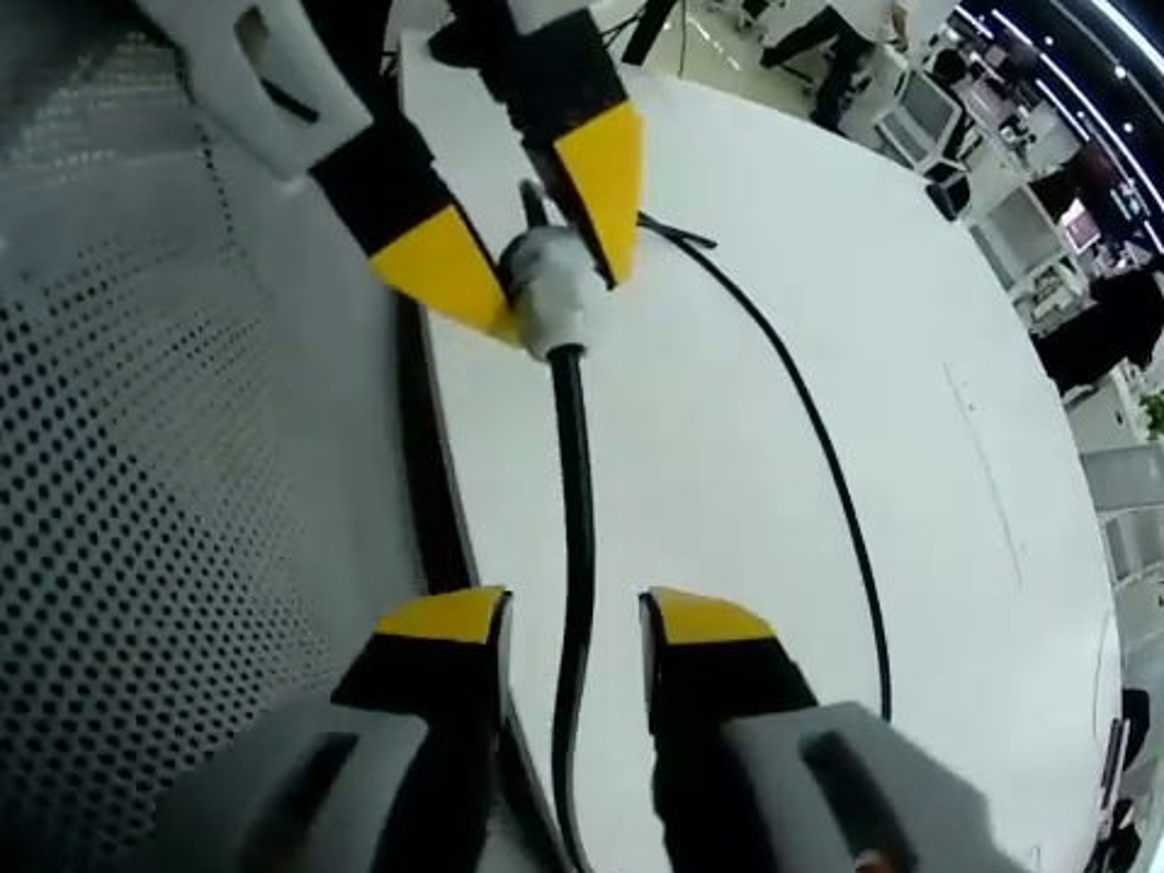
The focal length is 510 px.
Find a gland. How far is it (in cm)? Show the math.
Position in the image: (547, 278)
Endpoints: (513, 300), (601, 279)
Size in the image = √((601 − 513)² + (300 − 279)²) = 90 px
Physical size ≈ 2.1 cm
Distance = focal length × physical size ÷ size in the image = 510 × 2.1 ÷ 90 = 11.9 cm
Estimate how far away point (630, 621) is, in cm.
24.0
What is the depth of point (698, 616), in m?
0.094
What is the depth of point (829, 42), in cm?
323.5
